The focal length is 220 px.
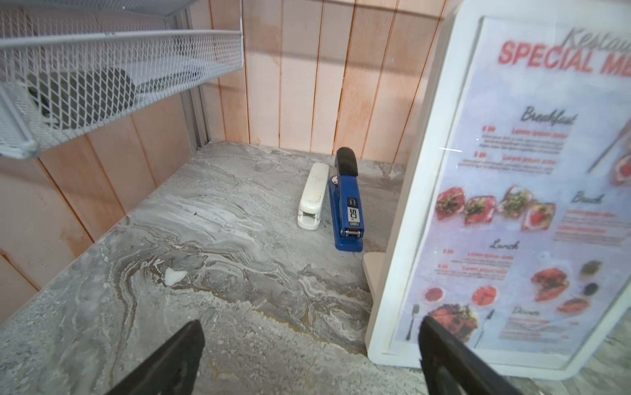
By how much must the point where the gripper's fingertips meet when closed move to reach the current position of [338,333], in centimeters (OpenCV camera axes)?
(2.5, 5.5, 9.4)

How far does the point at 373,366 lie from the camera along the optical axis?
0.172m

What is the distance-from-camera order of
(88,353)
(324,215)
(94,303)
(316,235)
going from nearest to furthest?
1. (88,353)
2. (94,303)
3. (316,235)
4. (324,215)

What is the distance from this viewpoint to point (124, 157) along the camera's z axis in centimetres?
32.9

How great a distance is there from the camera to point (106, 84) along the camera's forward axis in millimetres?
164

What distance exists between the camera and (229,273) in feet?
0.738

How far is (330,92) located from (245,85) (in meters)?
0.156

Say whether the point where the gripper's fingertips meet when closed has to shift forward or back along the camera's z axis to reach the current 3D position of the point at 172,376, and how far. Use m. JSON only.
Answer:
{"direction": "back", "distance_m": 0.021}

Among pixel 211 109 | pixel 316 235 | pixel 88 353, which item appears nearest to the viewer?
pixel 88 353

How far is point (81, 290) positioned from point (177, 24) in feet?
1.211

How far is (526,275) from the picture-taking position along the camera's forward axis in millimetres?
139

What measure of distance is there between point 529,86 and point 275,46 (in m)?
0.372

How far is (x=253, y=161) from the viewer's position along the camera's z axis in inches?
15.90

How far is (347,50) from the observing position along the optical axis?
1.208 ft

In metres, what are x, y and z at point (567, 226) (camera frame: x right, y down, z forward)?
(0.150, 0.013, 0.128)

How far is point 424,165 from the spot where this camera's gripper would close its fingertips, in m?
0.093

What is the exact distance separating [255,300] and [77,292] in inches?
6.18

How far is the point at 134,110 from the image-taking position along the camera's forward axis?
0.617ft

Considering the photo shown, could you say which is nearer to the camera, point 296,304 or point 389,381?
point 389,381

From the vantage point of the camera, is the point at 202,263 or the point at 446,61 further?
the point at 202,263

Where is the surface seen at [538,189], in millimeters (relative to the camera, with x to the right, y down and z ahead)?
(122, -6, 118)

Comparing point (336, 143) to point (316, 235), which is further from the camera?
point (336, 143)

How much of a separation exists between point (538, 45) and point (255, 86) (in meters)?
0.393

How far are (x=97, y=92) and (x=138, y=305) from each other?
161mm

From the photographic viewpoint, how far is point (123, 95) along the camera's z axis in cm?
18.0

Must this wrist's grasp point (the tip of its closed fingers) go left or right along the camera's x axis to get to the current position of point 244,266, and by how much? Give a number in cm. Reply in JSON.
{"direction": "left", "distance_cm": 6.9}

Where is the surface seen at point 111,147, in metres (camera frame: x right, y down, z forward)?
(-0.280, -0.072, 0.312)
